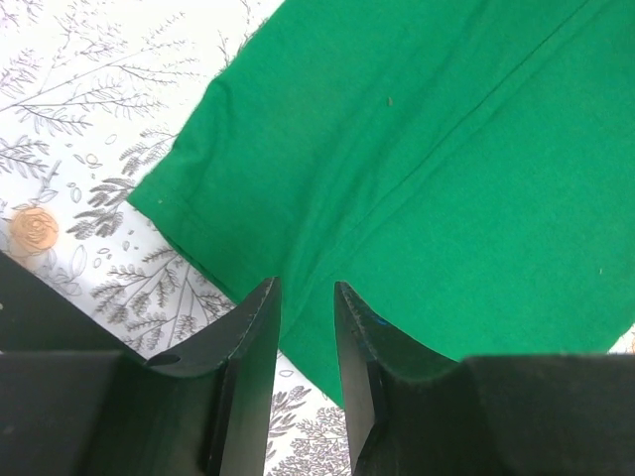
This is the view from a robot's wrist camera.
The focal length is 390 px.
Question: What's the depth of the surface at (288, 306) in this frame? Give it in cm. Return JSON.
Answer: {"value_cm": 23.7}

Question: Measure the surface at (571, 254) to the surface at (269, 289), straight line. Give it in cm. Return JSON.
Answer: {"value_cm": 21.9}

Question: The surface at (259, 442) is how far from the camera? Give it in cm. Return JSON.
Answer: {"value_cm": 9.4}

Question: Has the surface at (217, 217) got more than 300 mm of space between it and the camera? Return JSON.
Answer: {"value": false}

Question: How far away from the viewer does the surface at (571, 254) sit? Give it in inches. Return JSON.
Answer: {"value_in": 9.8}

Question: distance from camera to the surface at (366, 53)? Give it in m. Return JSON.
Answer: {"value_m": 0.214}

